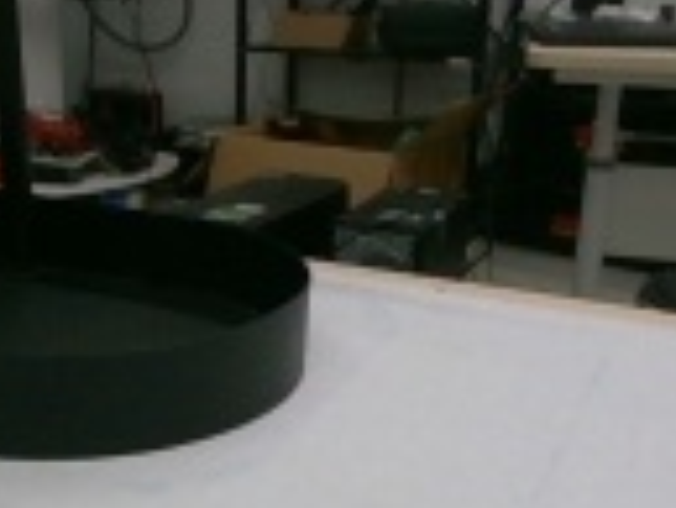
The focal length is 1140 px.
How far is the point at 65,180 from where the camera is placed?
2.815 m

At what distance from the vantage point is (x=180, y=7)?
11.115ft

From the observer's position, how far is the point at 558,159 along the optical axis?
286.0 centimetres

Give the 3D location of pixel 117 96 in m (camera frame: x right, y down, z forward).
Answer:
(-0.635, -0.447, 3.253)

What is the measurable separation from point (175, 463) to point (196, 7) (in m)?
3.206

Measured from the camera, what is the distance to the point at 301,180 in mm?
2032

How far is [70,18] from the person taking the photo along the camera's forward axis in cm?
347.3

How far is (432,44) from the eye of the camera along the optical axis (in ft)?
9.794

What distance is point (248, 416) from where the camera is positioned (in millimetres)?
322

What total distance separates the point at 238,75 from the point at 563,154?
3.132ft

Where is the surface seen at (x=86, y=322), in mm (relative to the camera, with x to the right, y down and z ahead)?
(-90, 24, 397)

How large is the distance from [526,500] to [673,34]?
4.316 ft

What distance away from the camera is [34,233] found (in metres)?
0.453

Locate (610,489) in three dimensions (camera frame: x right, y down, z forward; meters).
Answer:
(0.068, 0.060, 0.295)

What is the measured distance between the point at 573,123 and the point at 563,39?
4.382ft

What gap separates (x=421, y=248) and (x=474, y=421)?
0.585 metres

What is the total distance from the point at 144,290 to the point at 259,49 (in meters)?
2.873

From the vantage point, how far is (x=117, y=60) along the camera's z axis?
3482 mm
